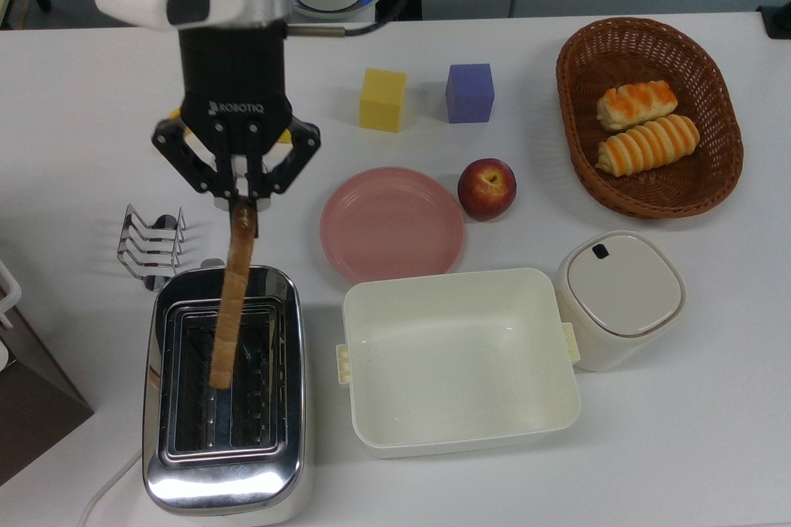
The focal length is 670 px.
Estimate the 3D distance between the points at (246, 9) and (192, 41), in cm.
4.8
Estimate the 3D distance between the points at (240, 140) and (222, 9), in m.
0.11
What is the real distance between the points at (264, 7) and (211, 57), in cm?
5.0
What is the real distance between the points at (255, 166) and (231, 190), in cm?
3.2
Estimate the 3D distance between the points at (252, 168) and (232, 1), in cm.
13.4
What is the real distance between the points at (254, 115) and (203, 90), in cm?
4.7
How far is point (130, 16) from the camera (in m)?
0.40
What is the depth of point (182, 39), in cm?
46.2
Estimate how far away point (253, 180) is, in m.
0.54
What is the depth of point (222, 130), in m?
0.50
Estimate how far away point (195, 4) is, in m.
0.41
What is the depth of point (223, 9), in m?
0.43
